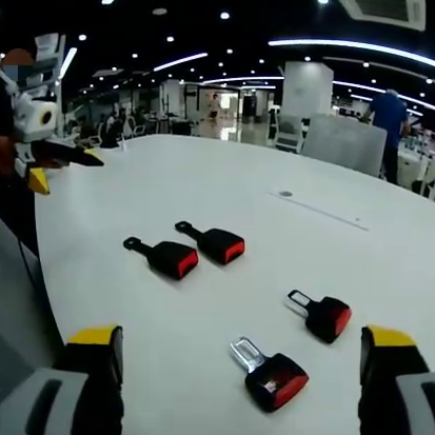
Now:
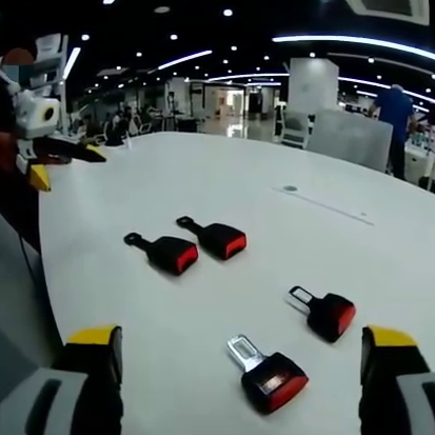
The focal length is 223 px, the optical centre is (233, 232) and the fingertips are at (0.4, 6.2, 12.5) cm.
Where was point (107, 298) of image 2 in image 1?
[107, 301]
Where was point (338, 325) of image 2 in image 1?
[335, 327]
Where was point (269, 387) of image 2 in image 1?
[272, 386]
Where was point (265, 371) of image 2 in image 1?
[268, 371]
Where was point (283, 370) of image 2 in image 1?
[285, 370]
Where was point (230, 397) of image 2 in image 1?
[233, 397]
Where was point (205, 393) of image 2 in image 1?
[210, 393]
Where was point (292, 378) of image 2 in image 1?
[294, 378]
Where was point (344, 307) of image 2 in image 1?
[341, 309]
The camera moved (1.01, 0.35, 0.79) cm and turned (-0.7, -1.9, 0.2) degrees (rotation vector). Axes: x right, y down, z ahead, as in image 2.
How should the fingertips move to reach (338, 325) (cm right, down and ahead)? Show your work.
Match in image 1: (335, 327)
Lens distortion: too large to triangulate
Depth ≈ 20.4 cm
Right of the camera ≈ 11.1 cm
Down from the camera ≈ 9.9 cm
From the fingertips = (right, down, depth) − fingertips = (11.1, 9.9, 20.4) − (0.4, 6.2, 12.5) = (10.7, 3.7, 7.9) cm
Would closing now pinch that exact spot? no
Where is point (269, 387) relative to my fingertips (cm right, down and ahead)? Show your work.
Match in image 1: (272, 386)
Lens distortion: too large to triangulate
Depth ≈ 15.1 cm
Right of the camera ≈ 3.0 cm
Down from the camera ≈ 12.9 cm
From the fingertips = (right, down, depth) − fingertips = (3.0, 12.9, 15.1) − (0.4, 6.2, 12.5) = (2.6, 6.7, 2.6) cm
Would closing now pinch that exact spot? no
